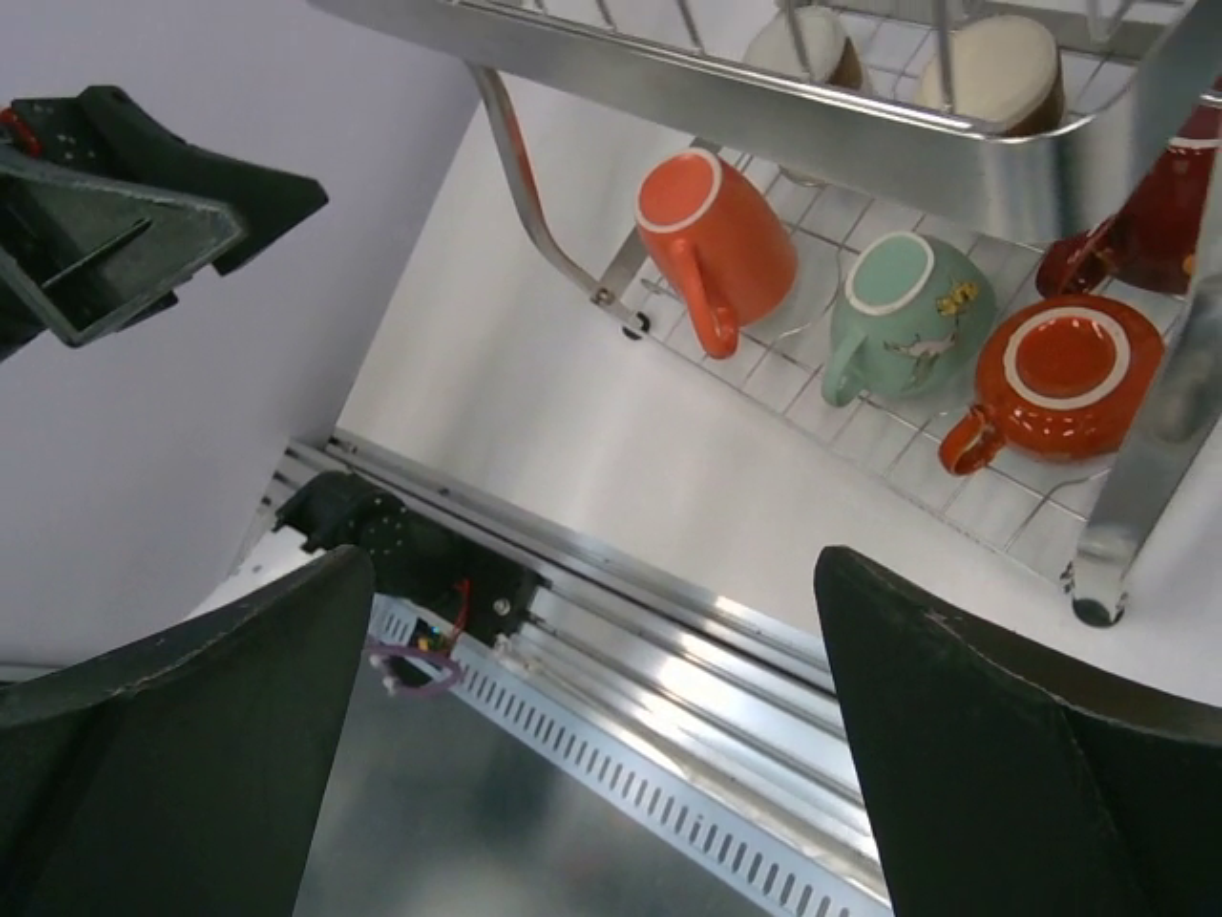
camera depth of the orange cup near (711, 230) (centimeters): 43.0
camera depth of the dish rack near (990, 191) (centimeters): 12.9
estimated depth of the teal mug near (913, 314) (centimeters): 39.0
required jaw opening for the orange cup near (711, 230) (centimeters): 7.9
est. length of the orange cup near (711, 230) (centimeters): 11.6
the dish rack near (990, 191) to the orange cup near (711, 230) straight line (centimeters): 31.3
